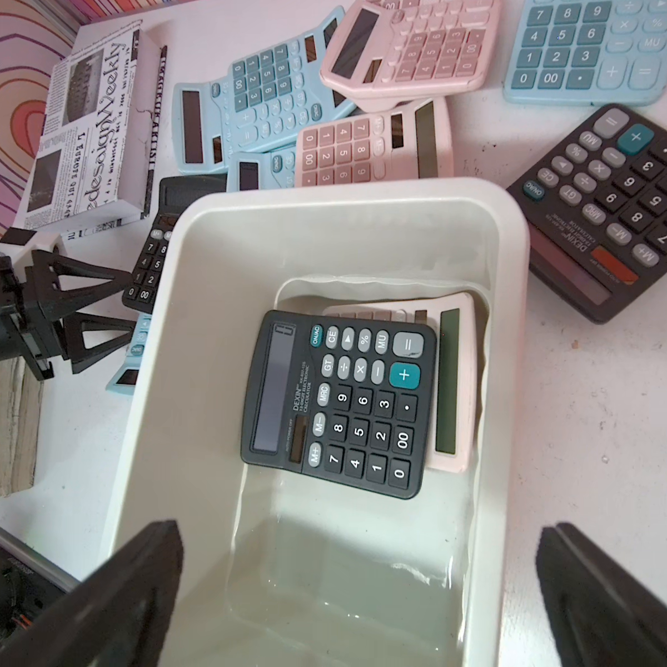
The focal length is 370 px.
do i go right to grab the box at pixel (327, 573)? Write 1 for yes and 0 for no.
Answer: 0
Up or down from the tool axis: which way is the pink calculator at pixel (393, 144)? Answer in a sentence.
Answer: In the end effector's frame, the vertical direction toward the pink calculator at pixel (393, 144) is up.
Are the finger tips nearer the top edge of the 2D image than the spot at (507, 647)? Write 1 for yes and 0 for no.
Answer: 1.
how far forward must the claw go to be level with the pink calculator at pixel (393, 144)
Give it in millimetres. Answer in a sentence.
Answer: Depth-wise, along the approach, the pink calculator at pixel (393, 144) lies in front of the fingers by 312 mm.
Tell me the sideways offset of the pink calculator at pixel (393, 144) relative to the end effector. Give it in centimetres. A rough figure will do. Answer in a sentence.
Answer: Laterally, the pink calculator at pixel (393, 144) lies away from the gripper tips by 2 cm right.
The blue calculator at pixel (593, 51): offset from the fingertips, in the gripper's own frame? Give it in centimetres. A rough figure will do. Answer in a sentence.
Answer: In the gripper's frame, the offset from the fingertips to the blue calculator at pixel (593, 51) is 18 cm right, 14 cm up and 30 cm forward.
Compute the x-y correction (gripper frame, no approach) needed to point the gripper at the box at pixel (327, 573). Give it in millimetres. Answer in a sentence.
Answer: To line the gripper up with the box at pixel (327, 573) in its own frame, it should move 35 mm left and 219 mm down.
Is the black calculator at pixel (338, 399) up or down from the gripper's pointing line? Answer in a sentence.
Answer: For pointing at the black calculator at pixel (338, 399), the required vertical shift in the tool frame is down.
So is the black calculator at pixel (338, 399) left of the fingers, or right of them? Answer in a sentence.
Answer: In the photo, the black calculator at pixel (338, 399) is found to the left of the gripper.
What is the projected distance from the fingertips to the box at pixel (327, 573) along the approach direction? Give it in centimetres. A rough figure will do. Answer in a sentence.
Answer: Measured along the approach axis, the fingertips are short of the box at pixel (327, 573) by 13 cm.
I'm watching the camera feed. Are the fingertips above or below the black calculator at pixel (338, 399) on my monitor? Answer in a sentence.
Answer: The fingertips appear below the black calculator at pixel (338, 399) in the photo.
